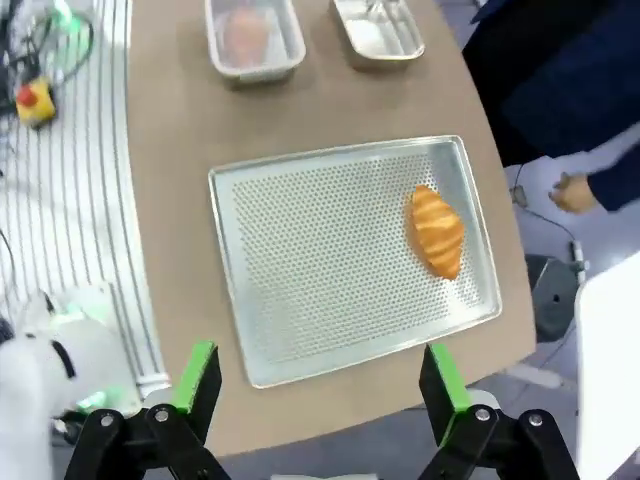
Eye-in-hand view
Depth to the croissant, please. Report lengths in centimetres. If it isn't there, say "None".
Around 49.1 centimeters.
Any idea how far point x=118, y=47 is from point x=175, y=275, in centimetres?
Around 54.3 centimeters.
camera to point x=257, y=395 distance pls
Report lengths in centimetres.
Around 46.7 centimeters.
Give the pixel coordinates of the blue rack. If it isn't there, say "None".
None
